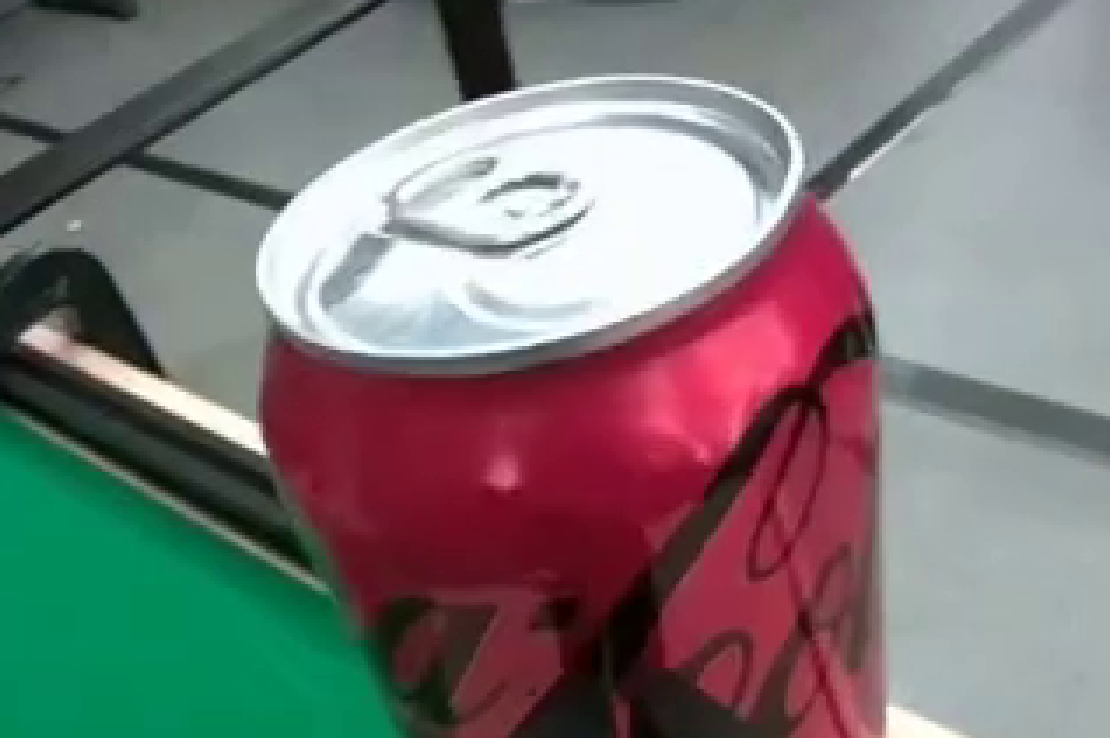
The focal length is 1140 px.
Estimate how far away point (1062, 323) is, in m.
1.617
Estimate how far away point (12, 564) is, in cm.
37.0
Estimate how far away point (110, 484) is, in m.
0.389
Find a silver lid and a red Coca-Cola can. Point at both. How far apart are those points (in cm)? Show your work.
Silver lid: at (555, 211), depth ~ 11.1 cm
Red Coca-Cola can: at (572, 365), depth ~ 9.9 cm
Gap across the image ~ 1.7 cm
Depth gap = 11.1 - 9.9 = 1.2 cm
Distance = sqrt(gap across the image**2 + depth gap**2) = sqrt(1.7**2 + 1.2**2) = 2.1 cm
